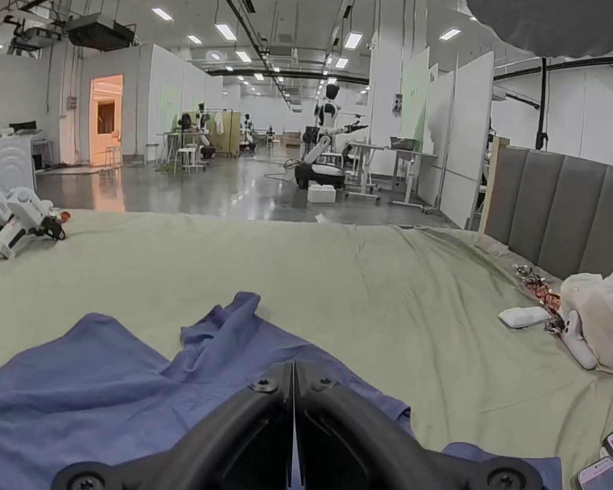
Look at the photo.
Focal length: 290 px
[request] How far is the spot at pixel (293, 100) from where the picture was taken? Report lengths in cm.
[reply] 637.3 cm
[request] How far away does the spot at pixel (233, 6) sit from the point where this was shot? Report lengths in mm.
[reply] 4606 mm
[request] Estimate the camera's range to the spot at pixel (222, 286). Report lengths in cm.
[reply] 54.9 cm
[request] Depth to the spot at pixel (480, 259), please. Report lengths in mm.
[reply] 750 mm
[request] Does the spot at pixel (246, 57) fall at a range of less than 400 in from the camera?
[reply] yes
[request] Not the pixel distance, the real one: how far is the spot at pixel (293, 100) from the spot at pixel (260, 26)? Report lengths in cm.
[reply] 232.5 cm
